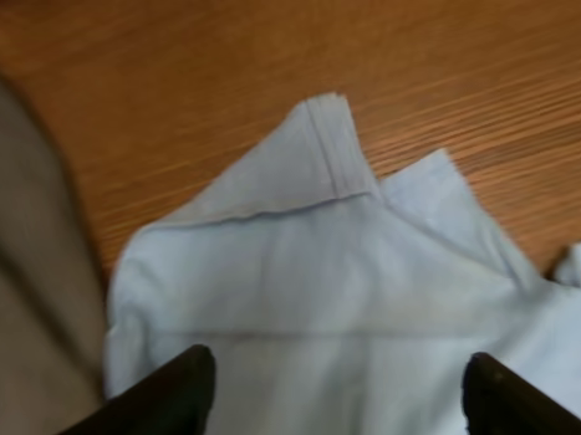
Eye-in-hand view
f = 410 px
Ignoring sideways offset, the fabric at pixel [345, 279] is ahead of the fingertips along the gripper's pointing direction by 11 centimeters.
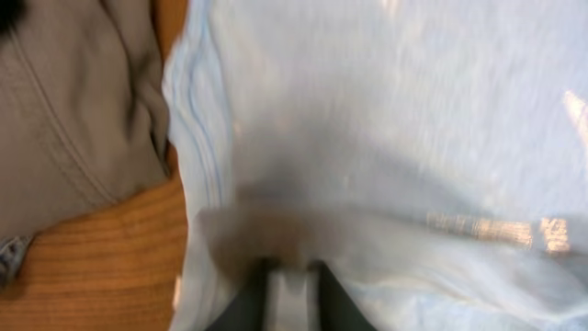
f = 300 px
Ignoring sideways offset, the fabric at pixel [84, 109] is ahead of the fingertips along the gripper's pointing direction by 5 centimeters.
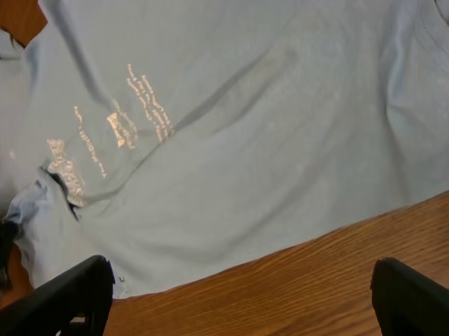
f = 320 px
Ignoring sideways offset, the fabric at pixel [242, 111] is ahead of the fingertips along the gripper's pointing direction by 19 centimeters.
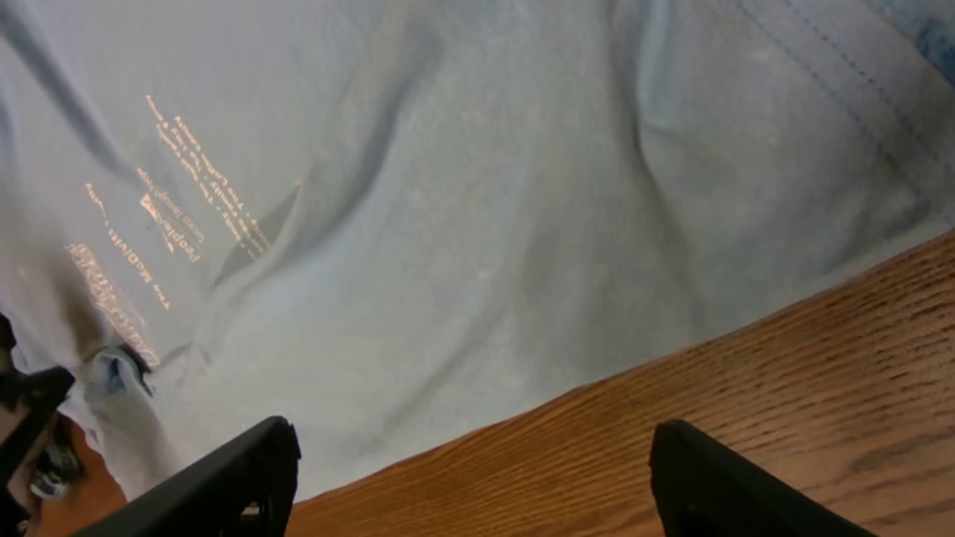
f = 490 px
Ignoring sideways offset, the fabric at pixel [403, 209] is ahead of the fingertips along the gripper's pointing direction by 11 centimeters.
